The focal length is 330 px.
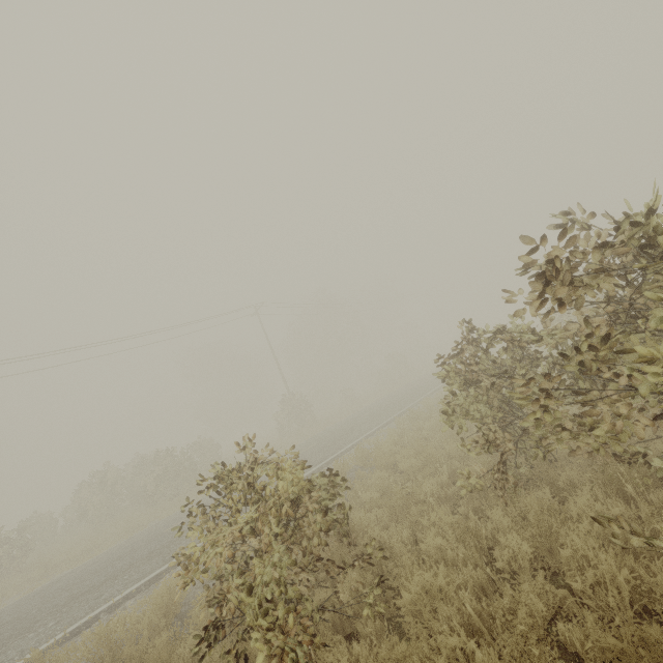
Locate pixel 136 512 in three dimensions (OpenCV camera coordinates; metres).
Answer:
(-11.85, 10.97, 20.11)

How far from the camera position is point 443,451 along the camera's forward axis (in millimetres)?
8453

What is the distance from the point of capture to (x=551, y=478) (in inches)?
203

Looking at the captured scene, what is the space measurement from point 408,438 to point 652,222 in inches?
367

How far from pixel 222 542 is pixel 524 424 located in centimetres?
391

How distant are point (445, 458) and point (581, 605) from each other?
14.6 ft

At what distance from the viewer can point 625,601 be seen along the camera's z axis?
2.98 metres

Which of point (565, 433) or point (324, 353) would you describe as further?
point (324, 353)

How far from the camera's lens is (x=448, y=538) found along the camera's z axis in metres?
4.63

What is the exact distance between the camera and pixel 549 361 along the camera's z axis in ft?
17.4

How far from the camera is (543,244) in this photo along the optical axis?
3123mm

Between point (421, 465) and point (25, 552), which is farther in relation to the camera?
point (25, 552)

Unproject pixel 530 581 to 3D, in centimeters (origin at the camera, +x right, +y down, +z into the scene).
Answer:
(232, 291, 386)

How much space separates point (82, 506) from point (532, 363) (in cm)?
2704

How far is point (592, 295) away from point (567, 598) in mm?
3103

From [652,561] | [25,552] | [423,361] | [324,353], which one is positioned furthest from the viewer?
[423,361]

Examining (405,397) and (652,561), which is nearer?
(652,561)

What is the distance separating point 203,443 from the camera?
2528cm

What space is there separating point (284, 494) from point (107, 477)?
911 inches

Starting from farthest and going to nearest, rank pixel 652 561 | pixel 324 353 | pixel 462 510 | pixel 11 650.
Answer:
pixel 324 353, pixel 11 650, pixel 462 510, pixel 652 561
